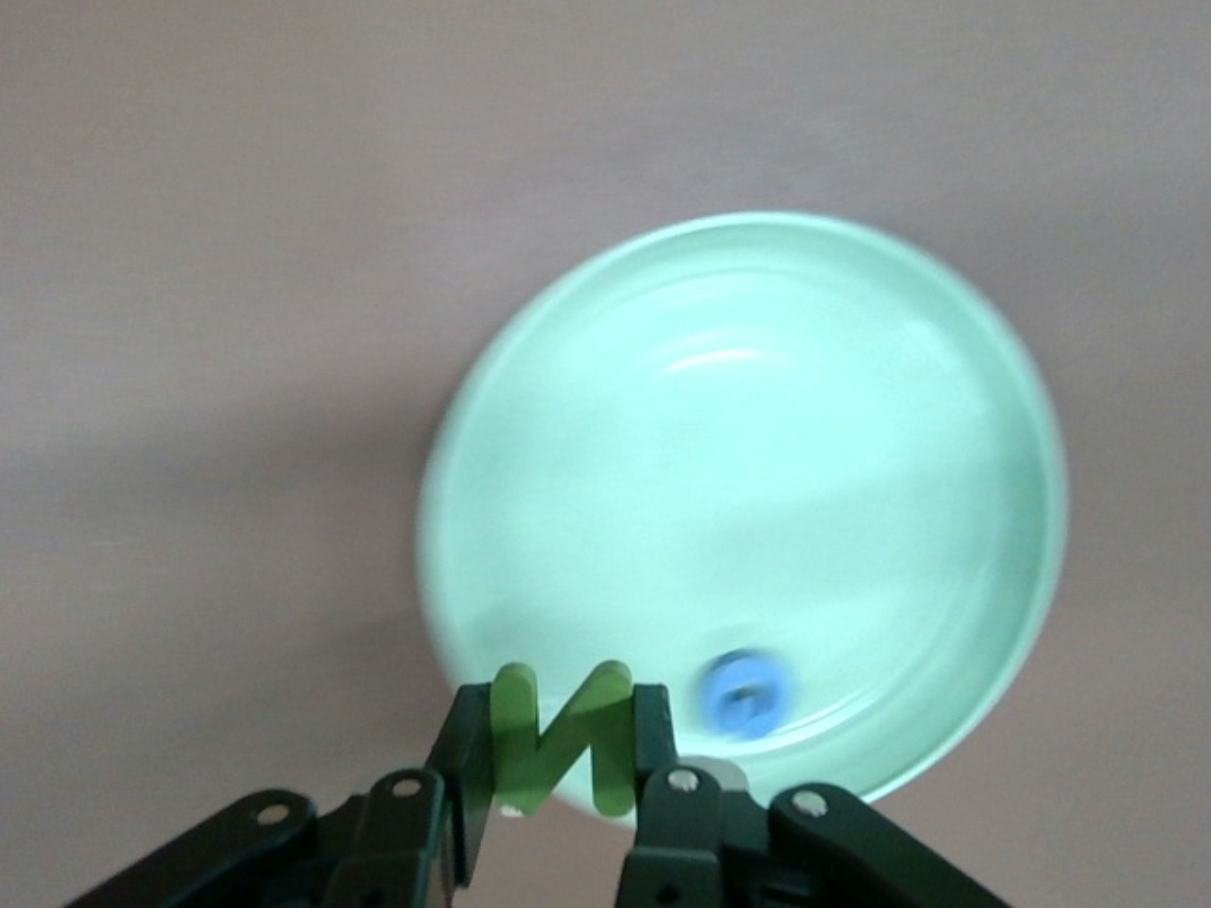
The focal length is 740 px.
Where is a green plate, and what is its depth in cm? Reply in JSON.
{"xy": [763, 439], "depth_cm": 24.1}
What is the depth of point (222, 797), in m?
0.248
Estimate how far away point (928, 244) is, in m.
0.241
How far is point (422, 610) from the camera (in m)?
0.244
